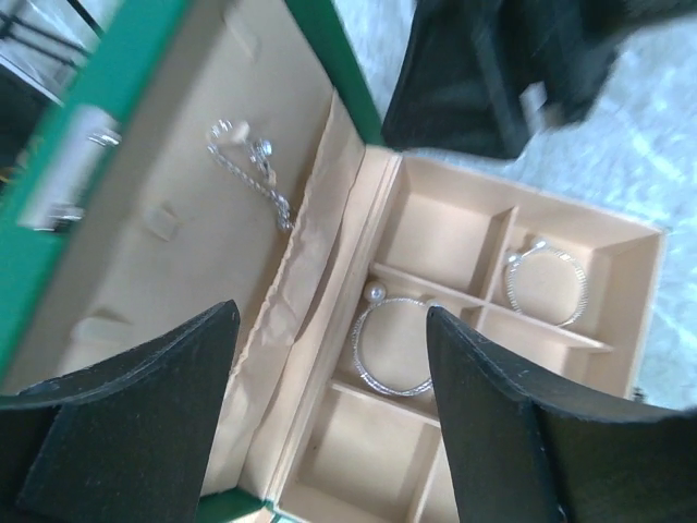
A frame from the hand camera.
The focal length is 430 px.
The 3D distance between the spot at pixel 302,469 and the small pale bead @ 376,292 comes to 13.1 centimetres.
The 3D distance between the spot at pixel 319,312 and the open green jewelry box @ 339,69 comes to 13.3 centimetres.
The 3D distance between the spot at pixel 566,144 and the spot at pixel 143,49 comes to 31.1 centimetres.
The 3D distance between the spot at pixel 401,138 and the spot at pixel 281,303 comes to 10.2 centimetres.
The camera is separated from the small pale bead @ 376,292 by 29.7 centimetres.
